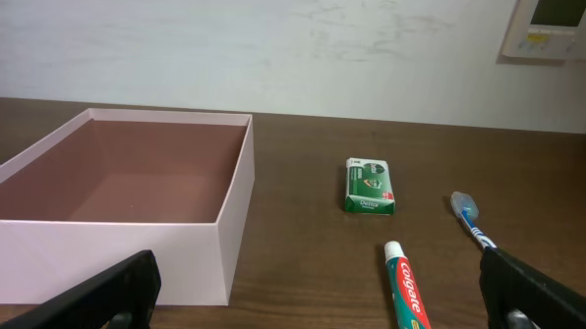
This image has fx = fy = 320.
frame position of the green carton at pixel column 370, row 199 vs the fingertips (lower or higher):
higher
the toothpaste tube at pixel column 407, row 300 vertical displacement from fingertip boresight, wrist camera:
14.6cm down
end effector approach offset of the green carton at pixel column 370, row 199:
23.8cm
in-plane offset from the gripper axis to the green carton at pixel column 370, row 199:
6.5cm to the right, 13.1cm down
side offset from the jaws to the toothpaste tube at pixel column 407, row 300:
7.7cm to the right
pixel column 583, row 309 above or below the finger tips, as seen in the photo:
below
